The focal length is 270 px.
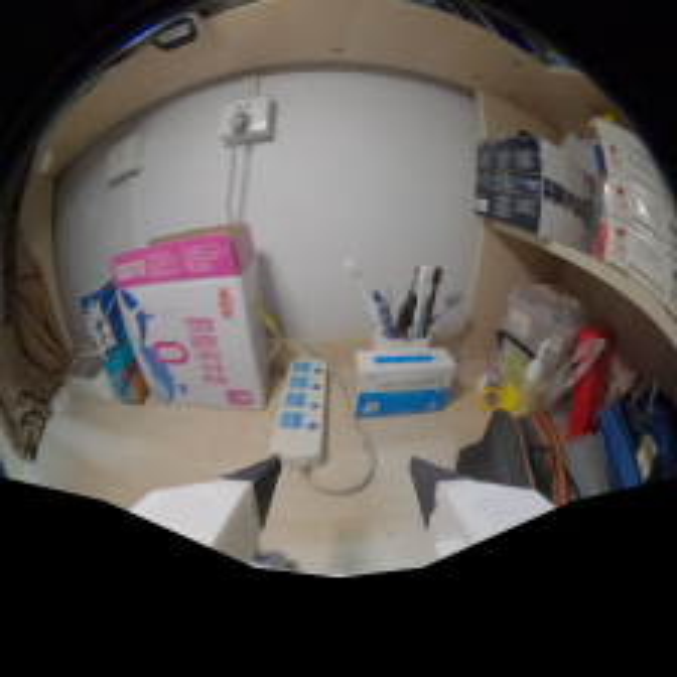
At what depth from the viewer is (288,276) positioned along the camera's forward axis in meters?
0.500

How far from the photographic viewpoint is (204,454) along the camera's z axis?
32.5 cm

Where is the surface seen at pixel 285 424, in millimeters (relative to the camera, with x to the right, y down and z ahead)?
(-74, 117, 349)

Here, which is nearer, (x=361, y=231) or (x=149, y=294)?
(x=149, y=294)

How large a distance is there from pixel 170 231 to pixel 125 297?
0.206 m

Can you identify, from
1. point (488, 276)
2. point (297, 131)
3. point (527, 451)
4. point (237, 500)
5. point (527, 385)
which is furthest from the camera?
point (488, 276)

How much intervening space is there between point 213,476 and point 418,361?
13.10 inches

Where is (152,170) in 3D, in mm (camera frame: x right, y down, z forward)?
(-382, -349, 344)

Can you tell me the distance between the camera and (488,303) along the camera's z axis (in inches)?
18.03

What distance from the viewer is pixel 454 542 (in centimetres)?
6.2

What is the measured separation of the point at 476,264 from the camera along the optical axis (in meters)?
0.427

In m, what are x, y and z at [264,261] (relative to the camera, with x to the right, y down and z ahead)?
(-0.143, -0.152, 0.480)

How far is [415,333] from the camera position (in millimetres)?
390

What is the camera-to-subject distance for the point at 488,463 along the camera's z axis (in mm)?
232

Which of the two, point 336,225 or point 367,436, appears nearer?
point 367,436

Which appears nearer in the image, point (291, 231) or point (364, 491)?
point (364, 491)

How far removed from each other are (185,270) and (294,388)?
0.797 feet

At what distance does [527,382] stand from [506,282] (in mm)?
236

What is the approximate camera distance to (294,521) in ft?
0.835

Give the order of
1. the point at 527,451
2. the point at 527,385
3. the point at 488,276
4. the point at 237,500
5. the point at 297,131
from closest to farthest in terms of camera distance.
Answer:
the point at 237,500 < the point at 527,451 < the point at 527,385 < the point at 297,131 < the point at 488,276

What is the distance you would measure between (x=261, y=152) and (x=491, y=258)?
46.3 centimetres

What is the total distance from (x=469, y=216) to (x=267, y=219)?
0.403 m

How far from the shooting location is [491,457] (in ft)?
0.755
